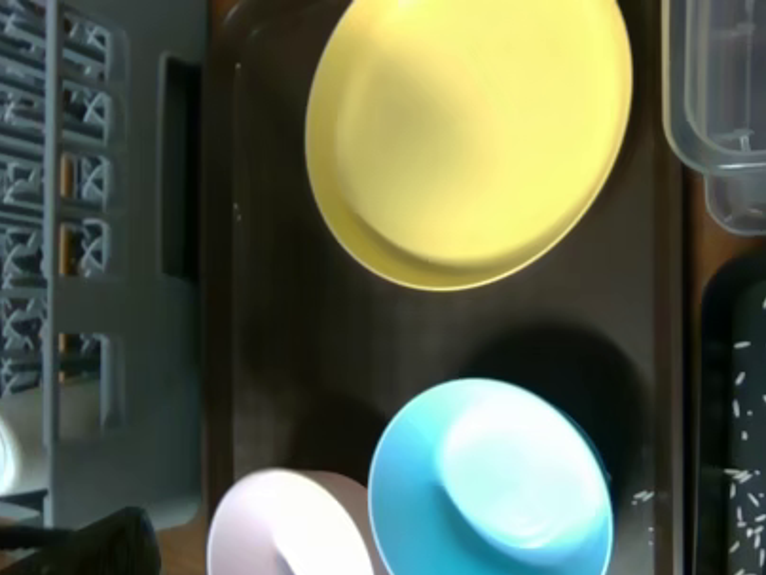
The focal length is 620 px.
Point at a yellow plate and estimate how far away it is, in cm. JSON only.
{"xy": [469, 105], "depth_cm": 32.9}
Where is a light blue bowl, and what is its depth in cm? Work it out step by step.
Position in the image: (490, 500)
Endpoints: (370, 513), (611, 513)
Apparent size = 611 - 370 = 241 px
Real size ≈ 11.6 cm
Distance from the camera = focal length · real size / apparent size = 620 · 11.6 / 241 = 29.8 cm
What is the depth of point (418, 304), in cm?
34.6
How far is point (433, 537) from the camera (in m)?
0.319
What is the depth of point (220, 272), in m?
0.414
